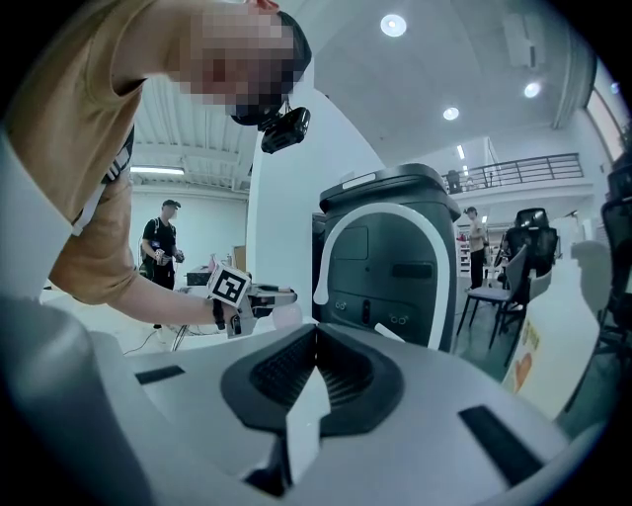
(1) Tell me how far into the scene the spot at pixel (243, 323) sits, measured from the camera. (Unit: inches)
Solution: Looks like 11.1 inches.
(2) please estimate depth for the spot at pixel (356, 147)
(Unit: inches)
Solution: 85.6 inches.
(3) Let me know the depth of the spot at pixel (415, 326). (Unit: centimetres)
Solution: 37.6 centimetres, roughly.
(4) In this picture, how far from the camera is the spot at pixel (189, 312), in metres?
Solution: 0.242 metres.
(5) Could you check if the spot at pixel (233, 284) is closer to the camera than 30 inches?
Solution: Yes.
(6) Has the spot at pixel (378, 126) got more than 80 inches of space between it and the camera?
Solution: Yes.
